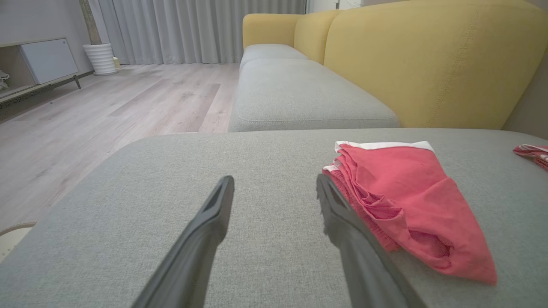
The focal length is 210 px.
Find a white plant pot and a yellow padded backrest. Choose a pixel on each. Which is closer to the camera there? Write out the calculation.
White plant pot: pixel (97, 51), depth ≈ 253.3 cm
Yellow padded backrest: pixel (442, 56), depth ≈ 56.7 cm
Compare the depths: 56.7 < 253.3
Closer to the camera: yellow padded backrest
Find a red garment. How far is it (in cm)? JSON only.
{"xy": [387, 174], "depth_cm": 24.2}
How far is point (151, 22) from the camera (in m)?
3.08
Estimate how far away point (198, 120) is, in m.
1.46
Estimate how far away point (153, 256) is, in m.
0.22
